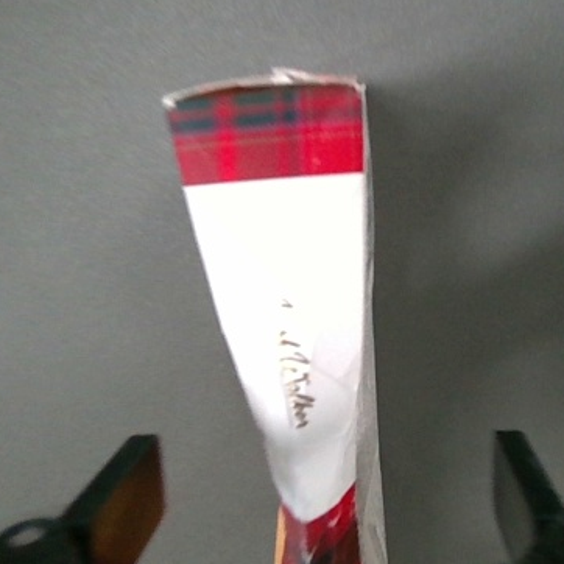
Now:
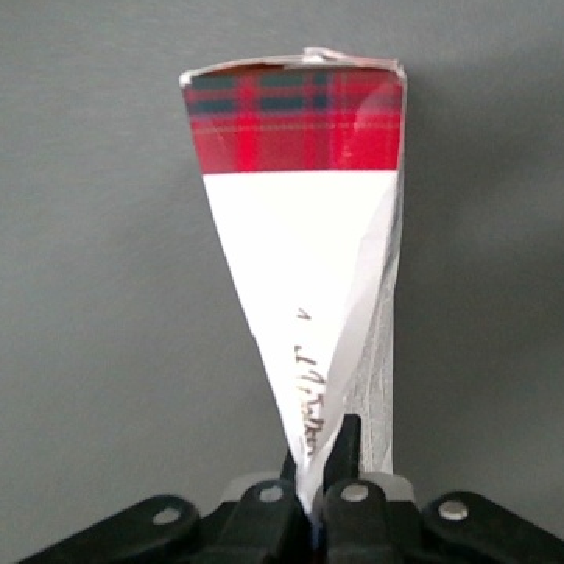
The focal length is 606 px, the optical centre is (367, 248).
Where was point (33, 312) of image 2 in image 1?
[11, 342]
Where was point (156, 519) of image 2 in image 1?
on the gripper
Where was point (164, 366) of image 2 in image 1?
[150, 391]
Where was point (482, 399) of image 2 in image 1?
[486, 407]
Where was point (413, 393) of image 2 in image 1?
[413, 405]
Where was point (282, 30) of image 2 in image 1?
[247, 30]
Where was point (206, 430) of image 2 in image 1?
[198, 456]
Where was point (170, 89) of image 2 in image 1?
[135, 100]
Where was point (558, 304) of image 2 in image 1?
[560, 302]
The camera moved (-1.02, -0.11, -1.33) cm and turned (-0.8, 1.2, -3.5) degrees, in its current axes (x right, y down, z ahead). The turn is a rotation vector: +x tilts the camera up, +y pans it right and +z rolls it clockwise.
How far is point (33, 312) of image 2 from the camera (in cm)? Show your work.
Match in image 1: (11, 342)
Lens distortion: small
Corrected for the turn = (11, 342) rotated by (0.8, -1.2, 3.5) degrees = (-11, 312)
Disparity in x = -11 - 33 = -44 px
Pixels from centre = -11 - 367 = -378 px
Depth = (focal length * move right - pixels from centre * move ahead) / disparity = (606 * (-1.02) - (-378) * (-1.33)) / (-44) = (-618.12 - 502.74) / (-44) = -1120.86 / (-44) = 25.5 cm
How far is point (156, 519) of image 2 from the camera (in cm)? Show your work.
Match in image 1: it moves with the camera, so can't triangulate
Depth ~ 10.6 cm
